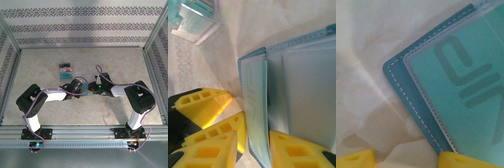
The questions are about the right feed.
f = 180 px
Tell me the distance between the camera and the teal credit card at (481, 97).
(A) 1.3 inches
(B) 3.4 inches
(C) 2.1 inches
(D) 0.8 inches
Answer: B
Tell me the distance between the camera and the spot at pixel (457, 6).
(A) 7.1 inches
(B) 4.5 inches
(C) 11.1 inches
Answer: B
Tell me the distance between the camera and the spot at pixel (470, 32).
(A) 1.6 inches
(B) 2.4 inches
(C) 3.6 inches
(D) 1.1 inches
Answer: C
Tell me the distance between the camera and the spot at pixel (439, 130).
(A) 5.9 inches
(B) 3.6 inches
(C) 2.2 inches
(D) 9.8 inches
Answer: B
Tell me the distance between the camera and the spot at pixel (379, 167).
(A) 1.9 inches
(B) 3.6 inches
(C) 6.6 inches
Answer: B
Tell me the distance between the camera and the spot at pixel (450, 159).
(A) 1.4 inches
(B) 6.5 inches
(C) 13.9 inches
(D) 3.1 inches
Answer: D
